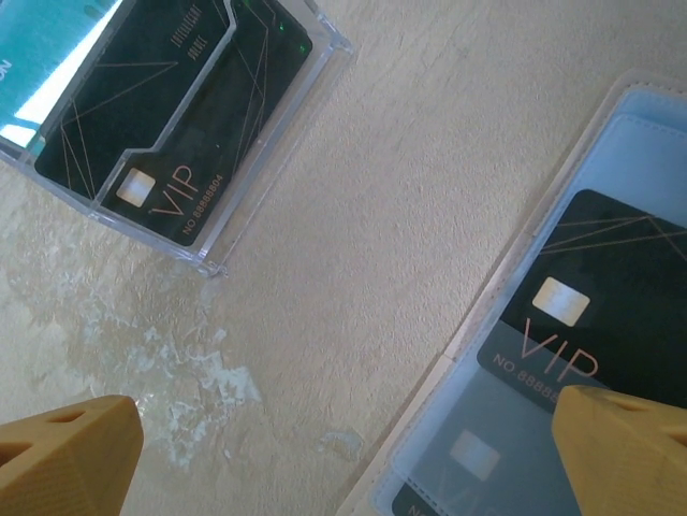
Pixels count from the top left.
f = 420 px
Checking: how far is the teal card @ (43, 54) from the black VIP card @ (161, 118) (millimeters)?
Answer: 47 mm
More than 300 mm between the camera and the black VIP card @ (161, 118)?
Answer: No
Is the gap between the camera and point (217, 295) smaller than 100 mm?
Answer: No
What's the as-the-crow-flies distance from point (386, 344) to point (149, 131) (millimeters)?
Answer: 102 mm
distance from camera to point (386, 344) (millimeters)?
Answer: 132 mm
